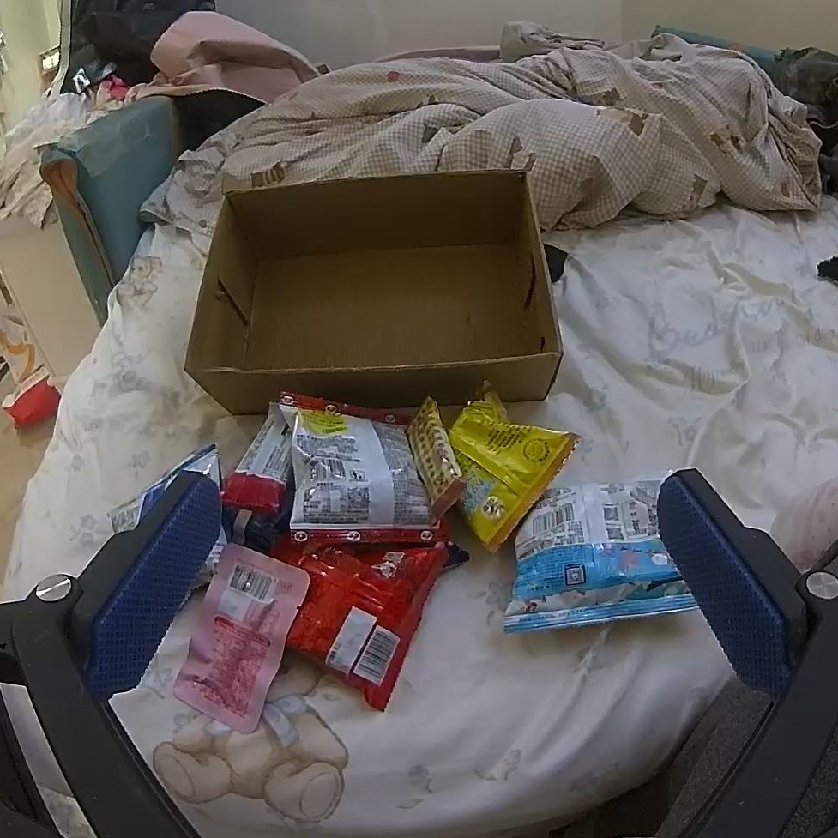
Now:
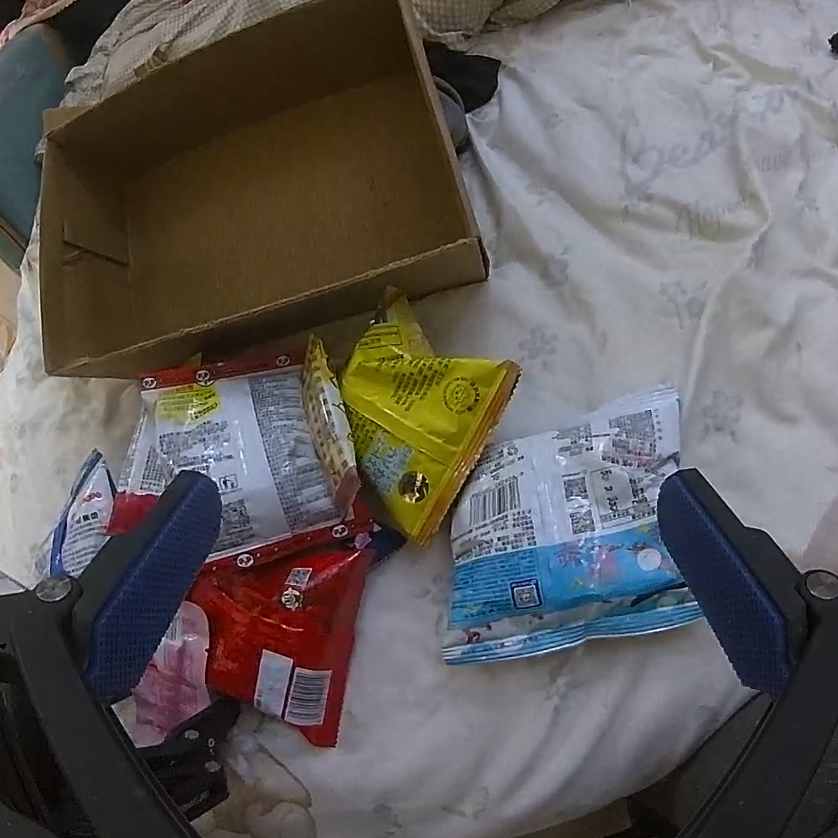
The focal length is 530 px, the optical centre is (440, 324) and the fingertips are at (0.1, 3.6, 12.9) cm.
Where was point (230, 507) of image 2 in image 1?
[355, 491]
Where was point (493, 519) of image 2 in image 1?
[552, 527]
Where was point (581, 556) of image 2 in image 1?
[614, 553]
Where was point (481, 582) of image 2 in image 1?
[542, 565]
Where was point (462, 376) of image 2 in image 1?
[539, 438]
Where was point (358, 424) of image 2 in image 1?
[458, 459]
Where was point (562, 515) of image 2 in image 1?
[601, 527]
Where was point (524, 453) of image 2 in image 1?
[576, 491]
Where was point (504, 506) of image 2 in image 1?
[561, 520]
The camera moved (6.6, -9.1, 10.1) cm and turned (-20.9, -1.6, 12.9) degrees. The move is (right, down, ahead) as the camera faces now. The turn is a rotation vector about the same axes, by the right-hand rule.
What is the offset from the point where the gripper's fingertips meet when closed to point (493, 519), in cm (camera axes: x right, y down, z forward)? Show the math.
Same point in image 1: (552, 527)
Lens distortion: small
Without the rotation = (552, 527) rotated by (20.9, 1.6, -12.9) degrees = (580, 297)
Shift in y = 297 - 519 = -222 px
Pixels from centre = 297 - 324 = -27 px
Depth = (focal length * move down - pixels from centre * move ahead) / shift = (530 * (-9.1) - (-27) * 10.1) / (-222) = (-4823 - (-272.7)) / (-222) = -4550.3 / (-222) = 20.5 cm
Right of the camera ≈ 2.2 cm
Down from the camera ≈ 8.0 cm
Offset = (right, down, depth) - fingertips = (2.2, 8.0, 20.5) - (0.1, 3.6, 12.9) = (2.1, 4.4, 7.6) cm
Between the fingers? no
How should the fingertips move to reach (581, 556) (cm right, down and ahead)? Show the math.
Same point in image 1: (614, 553)
Lens distortion: large, but it mostly cancels out here
Without the rotation = (614, 553) rotated by (20.9, 1.6, -12.9) degrees = (641, 307)
Shift in y = 307 - 556 = -249 px
Pixels from centre = 307 - 324 = -17 px
Depth = (focal length * move down - pixels from centre * move ahead) / shift = (530 * (-9.1) - (-17) * 10.1) / (-249) = (-4823 - (-171.7)) / (-249) = -4651.3 / (-249) = 18.7 cm
Right of the camera ≈ 5.5 cm
Down from the camera ≈ 9.1 cm
Offset = (right, down, depth) - fingertips = (5.5, 9.1, 18.7) - (0.1, 3.6, 12.9) = (5.4, 5.5, 5.8) cm
Between the fingers? no
